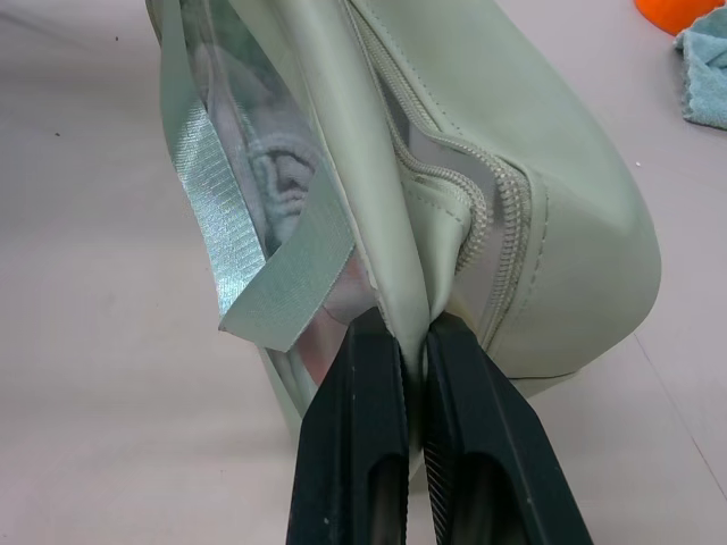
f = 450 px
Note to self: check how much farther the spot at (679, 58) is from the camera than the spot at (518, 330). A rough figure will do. 12 inches
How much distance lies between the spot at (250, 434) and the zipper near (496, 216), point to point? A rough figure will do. 6 inches
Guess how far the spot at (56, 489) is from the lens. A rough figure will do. 7 inches
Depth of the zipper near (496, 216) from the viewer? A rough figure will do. 3 inches
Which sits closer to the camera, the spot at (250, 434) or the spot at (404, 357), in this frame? The spot at (404, 357)
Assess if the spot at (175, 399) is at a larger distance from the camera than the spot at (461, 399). Yes
